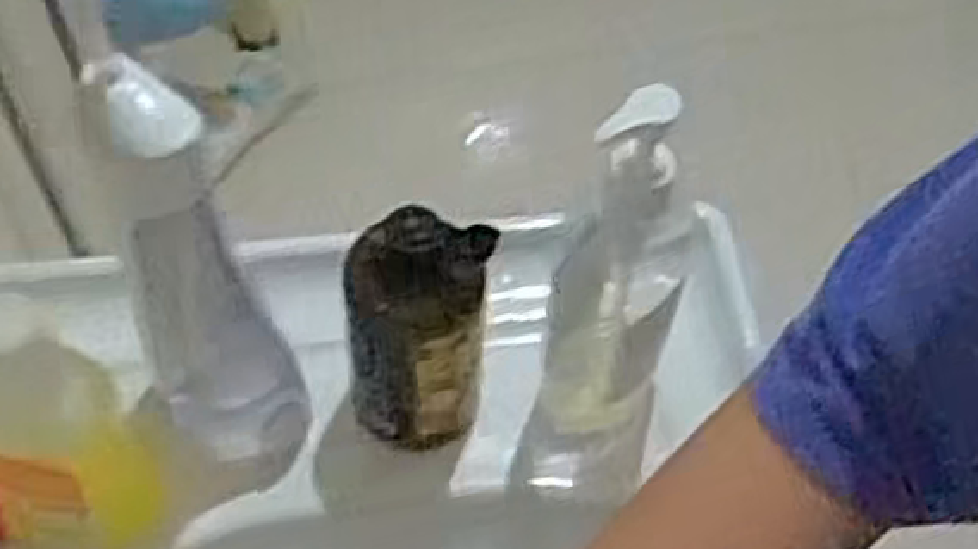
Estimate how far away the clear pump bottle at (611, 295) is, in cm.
62.9
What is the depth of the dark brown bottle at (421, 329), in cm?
64.2
